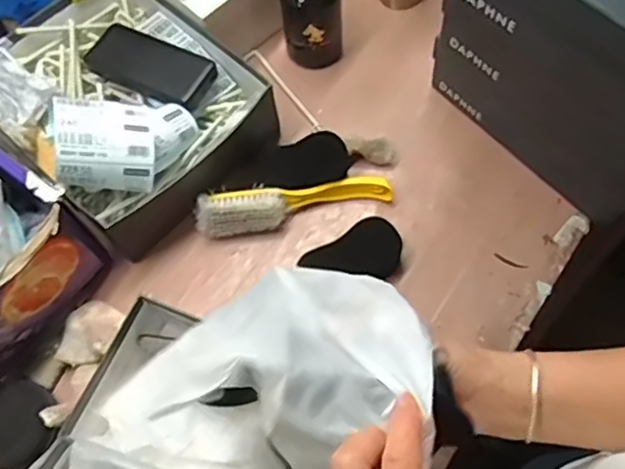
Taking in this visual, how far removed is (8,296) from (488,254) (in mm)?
522

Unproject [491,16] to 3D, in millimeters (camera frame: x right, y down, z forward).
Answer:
(177, -216, 617)

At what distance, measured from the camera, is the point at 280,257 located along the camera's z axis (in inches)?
29.63

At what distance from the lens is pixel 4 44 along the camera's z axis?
79.2 centimetres

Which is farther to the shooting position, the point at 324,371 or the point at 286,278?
the point at 286,278

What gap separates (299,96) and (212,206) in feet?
0.729

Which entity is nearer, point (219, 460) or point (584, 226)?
point (219, 460)

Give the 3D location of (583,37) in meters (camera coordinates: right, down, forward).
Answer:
(0.236, -0.172, 0.541)

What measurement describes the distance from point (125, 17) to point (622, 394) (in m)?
0.747

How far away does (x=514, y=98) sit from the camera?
687 millimetres

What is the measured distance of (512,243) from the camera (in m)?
0.727

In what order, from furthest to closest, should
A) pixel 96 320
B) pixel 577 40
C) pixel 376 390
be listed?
pixel 96 320 → pixel 577 40 → pixel 376 390

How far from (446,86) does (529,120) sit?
0.149 metres

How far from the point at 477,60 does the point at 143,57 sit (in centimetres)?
40.6

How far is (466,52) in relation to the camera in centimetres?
70.7

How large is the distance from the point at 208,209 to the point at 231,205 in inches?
1.08

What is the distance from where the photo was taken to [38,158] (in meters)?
0.794

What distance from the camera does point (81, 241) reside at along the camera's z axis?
0.698 metres

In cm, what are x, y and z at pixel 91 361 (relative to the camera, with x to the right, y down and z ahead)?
(-24.0, 13.9, 68.0)

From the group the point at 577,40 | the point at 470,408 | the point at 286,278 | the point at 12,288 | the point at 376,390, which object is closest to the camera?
the point at 376,390

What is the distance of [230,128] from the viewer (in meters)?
0.727

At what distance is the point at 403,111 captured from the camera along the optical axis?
83.7cm

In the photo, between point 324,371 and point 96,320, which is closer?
point 324,371
